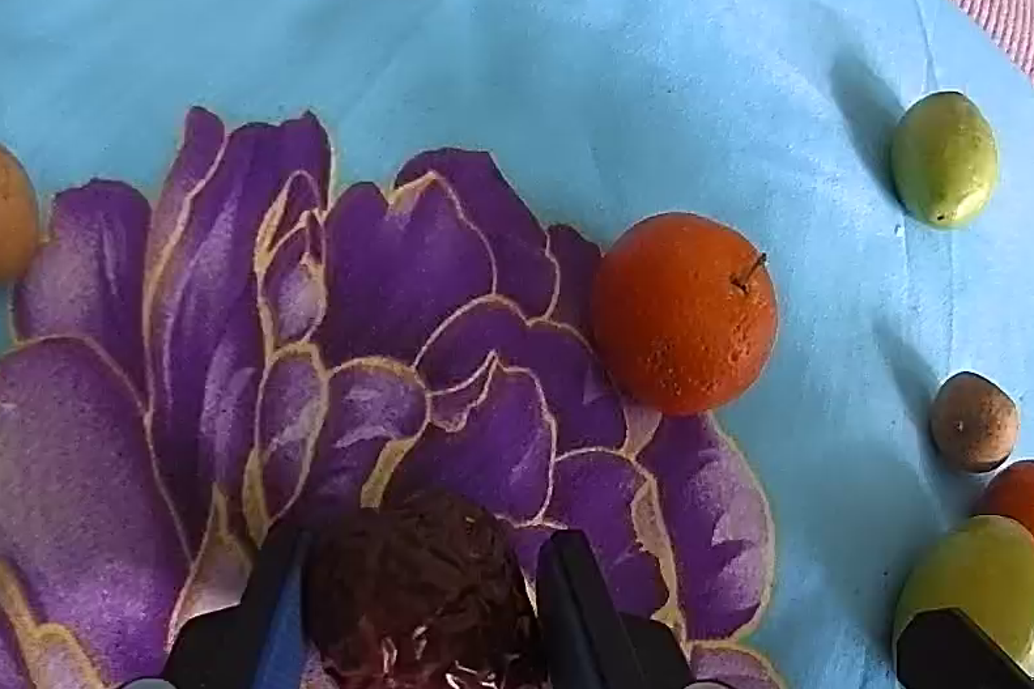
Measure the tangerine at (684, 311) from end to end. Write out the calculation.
Actual span ≈ 3.7 cm
Edges: (684, 213), (684, 413)
Span in pixels = 413 - 213 = 200 px
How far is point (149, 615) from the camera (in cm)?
10.9
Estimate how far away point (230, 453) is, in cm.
12.2
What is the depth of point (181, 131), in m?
0.141
